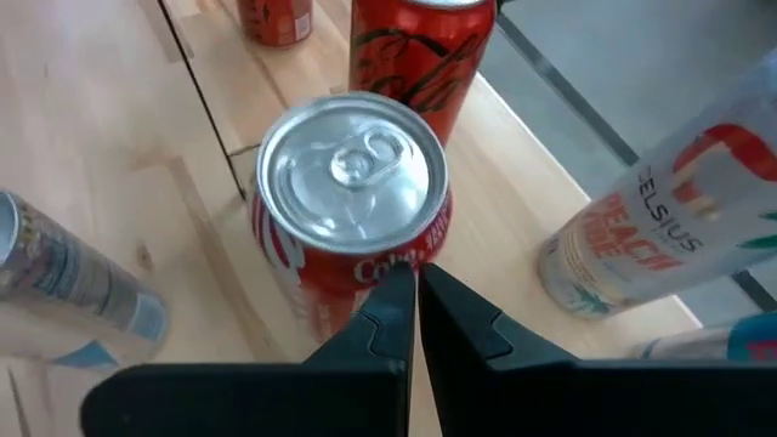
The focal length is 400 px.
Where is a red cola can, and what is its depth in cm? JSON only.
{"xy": [419, 38], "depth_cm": 16.0}
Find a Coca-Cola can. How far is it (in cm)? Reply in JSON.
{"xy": [352, 206], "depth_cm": 10.7}
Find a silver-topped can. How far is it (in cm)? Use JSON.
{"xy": [81, 315], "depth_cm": 16.3}
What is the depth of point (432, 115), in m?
0.199
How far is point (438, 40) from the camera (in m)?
0.160
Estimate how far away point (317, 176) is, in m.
0.110
